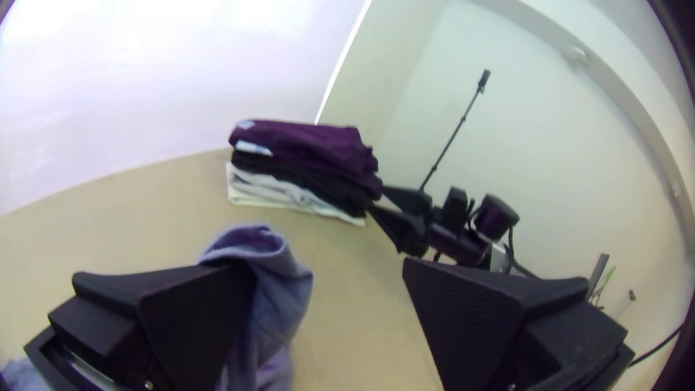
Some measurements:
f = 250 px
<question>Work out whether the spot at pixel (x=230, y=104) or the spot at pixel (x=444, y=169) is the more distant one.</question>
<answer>spot at pixel (x=444, y=169)</answer>
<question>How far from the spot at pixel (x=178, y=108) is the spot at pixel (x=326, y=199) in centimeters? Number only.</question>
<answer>48.4</answer>
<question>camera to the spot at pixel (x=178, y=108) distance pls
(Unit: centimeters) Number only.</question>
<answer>56.8</answer>
